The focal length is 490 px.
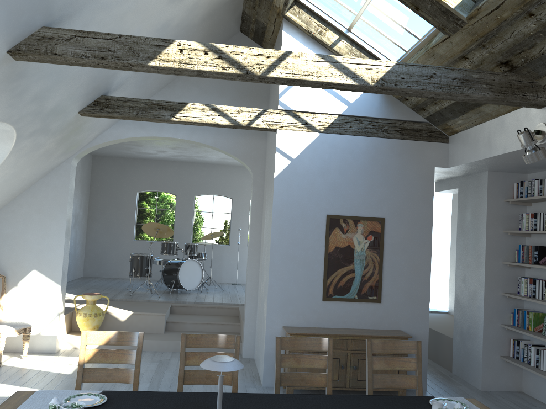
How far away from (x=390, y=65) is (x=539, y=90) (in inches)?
53.7

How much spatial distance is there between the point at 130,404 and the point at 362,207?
3845 mm

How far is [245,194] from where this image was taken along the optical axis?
12.4 metres

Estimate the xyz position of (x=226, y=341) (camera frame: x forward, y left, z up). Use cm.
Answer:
(387, 36, -108)

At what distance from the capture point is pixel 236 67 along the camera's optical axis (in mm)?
3976

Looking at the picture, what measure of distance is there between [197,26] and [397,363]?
444cm

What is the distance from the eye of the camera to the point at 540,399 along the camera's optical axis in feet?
19.2

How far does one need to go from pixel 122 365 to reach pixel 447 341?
4516mm

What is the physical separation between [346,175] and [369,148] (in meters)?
0.46

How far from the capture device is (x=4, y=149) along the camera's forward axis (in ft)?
17.6

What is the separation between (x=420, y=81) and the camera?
13.6ft

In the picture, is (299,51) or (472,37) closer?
(472,37)

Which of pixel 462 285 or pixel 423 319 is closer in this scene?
pixel 423 319

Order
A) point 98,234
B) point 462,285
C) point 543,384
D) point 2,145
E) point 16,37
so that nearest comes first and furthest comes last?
point 16,37, point 2,145, point 543,384, point 462,285, point 98,234

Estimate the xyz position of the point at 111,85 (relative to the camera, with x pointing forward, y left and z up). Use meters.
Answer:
(5.72, 1.89, 1.39)

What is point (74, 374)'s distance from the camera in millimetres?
5882

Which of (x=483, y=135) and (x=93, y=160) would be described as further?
(x=93, y=160)

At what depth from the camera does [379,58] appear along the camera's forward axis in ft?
19.8

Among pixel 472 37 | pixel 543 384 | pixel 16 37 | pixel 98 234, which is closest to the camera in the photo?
pixel 16 37

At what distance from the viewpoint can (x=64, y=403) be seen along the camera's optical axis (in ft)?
8.90

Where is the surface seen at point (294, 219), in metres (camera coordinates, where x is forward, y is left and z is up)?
(5.96, -0.27, -0.18)

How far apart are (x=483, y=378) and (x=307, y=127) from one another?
3.84 metres

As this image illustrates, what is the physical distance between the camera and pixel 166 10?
504 cm
